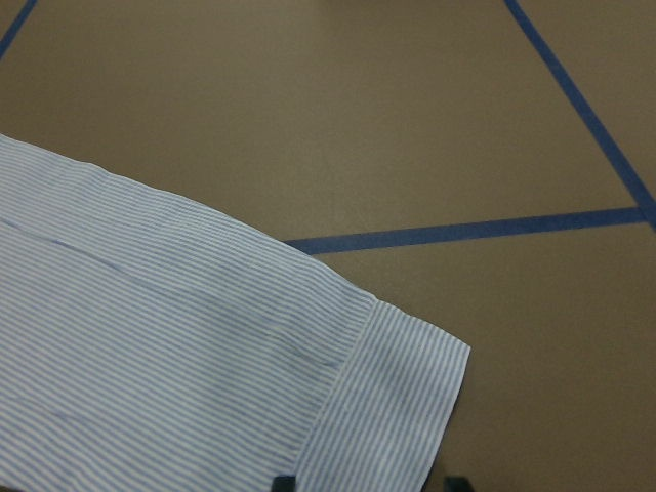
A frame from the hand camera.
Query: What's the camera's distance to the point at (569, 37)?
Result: 33.8 cm
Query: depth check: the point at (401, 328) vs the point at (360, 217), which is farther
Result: the point at (360, 217)
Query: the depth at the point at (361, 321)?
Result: 20.4 cm
